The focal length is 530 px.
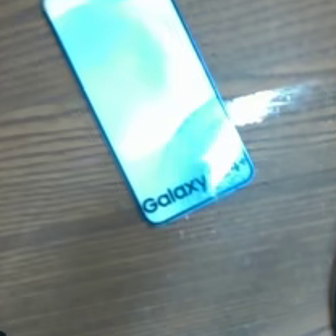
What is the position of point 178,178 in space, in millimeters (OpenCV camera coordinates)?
(8, 6, 330)

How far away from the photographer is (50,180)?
1.117ft

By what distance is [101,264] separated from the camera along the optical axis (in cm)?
33.8

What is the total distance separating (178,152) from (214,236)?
0.191 ft

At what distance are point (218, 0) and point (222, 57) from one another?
3.7 centimetres

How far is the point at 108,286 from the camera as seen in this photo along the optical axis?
1.108 ft

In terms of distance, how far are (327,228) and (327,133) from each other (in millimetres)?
63

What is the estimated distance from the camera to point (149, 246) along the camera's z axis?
338mm

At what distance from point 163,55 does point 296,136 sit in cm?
9.8

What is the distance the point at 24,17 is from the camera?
344mm

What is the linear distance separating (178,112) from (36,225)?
111 millimetres

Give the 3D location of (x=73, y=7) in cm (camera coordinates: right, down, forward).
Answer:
(-5.5, -9.7, 33.4)

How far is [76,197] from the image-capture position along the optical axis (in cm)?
34.0

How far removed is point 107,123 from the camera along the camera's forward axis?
0.333 meters

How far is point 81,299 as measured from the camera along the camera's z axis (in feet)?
1.110

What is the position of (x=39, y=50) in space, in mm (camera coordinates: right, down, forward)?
(-76, -72, 343)

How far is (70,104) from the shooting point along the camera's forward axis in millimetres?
342

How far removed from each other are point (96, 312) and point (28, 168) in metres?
0.098
